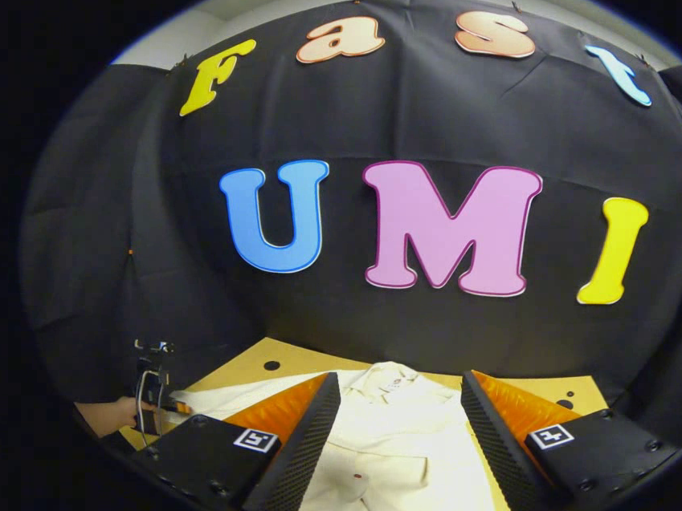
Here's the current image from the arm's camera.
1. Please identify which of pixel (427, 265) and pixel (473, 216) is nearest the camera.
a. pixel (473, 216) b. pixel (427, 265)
a
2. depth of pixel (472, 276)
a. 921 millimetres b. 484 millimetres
b
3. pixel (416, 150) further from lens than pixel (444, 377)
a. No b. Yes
a
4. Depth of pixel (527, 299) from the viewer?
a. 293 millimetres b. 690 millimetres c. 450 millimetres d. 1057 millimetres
c
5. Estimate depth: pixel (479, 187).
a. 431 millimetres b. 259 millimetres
a
